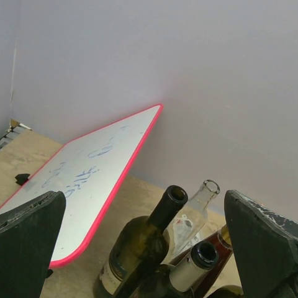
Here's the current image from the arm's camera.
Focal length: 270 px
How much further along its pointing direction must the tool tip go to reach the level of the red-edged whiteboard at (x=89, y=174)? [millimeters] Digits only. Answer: 178
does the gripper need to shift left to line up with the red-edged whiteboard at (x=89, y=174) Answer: Yes.
